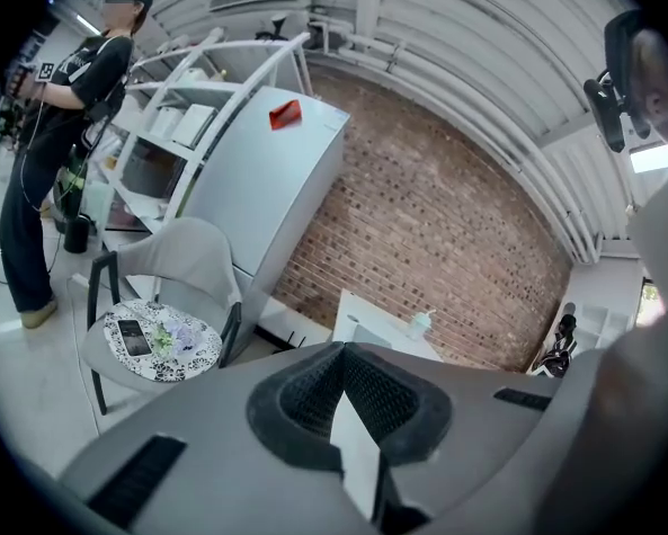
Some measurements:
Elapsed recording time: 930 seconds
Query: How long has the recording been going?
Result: 930 seconds
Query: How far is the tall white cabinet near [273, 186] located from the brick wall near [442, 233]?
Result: 129.8 cm
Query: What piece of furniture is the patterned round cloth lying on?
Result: The grey chair
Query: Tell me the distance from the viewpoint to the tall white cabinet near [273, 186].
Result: 65.3 cm
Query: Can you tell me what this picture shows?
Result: A tilted wide-angle view of a bright room with a brick wall, a white cabinet, shelves, a grey chair and a person in dark clothes standing at the left.
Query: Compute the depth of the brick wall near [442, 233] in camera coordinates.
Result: 124.4 cm
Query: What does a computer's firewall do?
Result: Filters network traffic
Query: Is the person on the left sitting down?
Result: No, they're standing.
